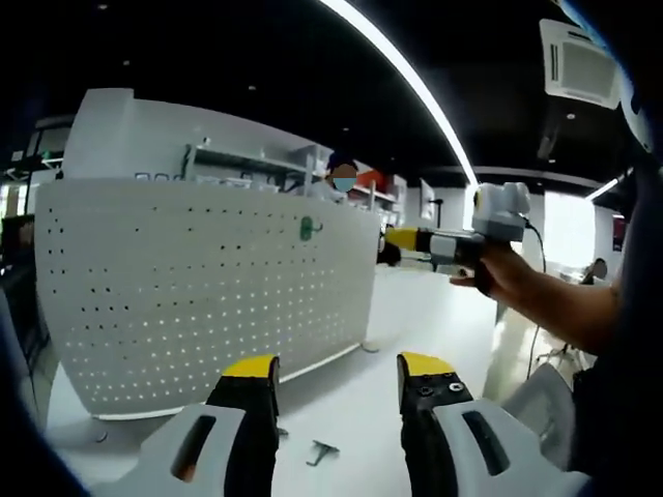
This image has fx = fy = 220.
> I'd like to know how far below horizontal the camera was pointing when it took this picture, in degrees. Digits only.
5
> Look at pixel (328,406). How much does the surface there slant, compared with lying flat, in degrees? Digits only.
0
